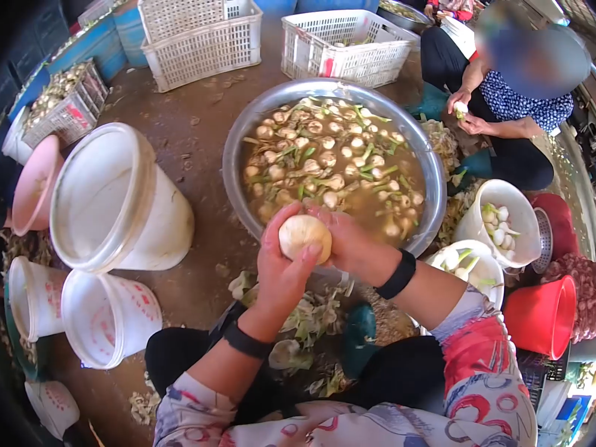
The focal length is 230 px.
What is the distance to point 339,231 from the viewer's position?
0.275 metres

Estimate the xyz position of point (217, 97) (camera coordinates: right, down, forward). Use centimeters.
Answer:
(-35.4, -53.5, 83.3)

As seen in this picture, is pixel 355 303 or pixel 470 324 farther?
pixel 355 303

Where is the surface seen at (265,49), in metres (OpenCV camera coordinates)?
(-0.189, -0.907, 0.936)

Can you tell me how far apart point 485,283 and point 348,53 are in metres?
0.847

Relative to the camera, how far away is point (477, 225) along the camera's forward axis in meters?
0.476

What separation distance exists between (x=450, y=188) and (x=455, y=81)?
45.8cm

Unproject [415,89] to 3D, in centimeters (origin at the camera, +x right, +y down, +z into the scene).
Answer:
(58.5, -69.1, 91.1)

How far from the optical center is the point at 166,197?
452mm

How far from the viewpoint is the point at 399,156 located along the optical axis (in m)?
0.689

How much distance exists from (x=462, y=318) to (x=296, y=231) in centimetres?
23.6

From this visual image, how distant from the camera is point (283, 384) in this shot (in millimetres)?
565

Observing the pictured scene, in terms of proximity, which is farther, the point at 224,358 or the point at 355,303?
the point at 355,303

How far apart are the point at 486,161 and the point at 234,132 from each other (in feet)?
2.956

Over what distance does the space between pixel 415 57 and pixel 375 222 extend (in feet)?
4.141

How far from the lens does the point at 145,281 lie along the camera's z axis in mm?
626

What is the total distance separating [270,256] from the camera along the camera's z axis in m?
0.253

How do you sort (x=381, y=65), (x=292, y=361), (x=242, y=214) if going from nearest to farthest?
(x=242, y=214) → (x=292, y=361) → (x=381, y=65)

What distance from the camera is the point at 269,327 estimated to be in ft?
0.804

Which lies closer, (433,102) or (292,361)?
(292,361)

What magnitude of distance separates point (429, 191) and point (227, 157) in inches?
24.62

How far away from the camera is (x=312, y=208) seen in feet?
0.976

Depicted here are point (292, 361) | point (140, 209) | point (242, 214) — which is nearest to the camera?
point (140, 209)
